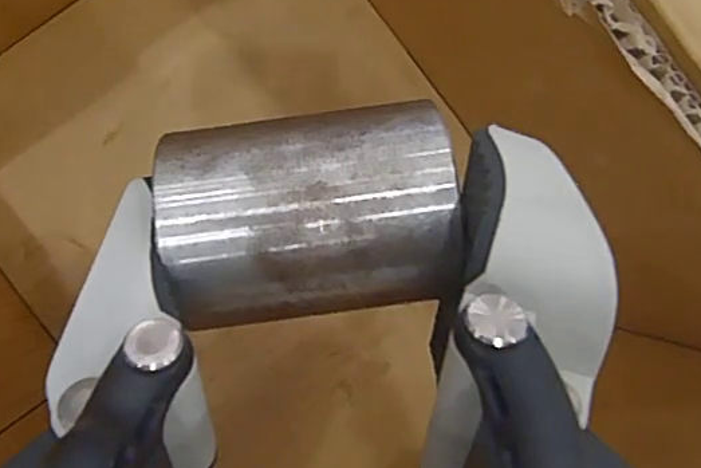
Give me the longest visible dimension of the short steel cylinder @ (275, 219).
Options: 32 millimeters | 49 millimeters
49 millimeters

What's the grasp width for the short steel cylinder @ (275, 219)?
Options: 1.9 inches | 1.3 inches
1.3 inches

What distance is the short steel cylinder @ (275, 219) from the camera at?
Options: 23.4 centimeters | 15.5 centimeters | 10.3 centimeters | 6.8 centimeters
10.3 centimeters

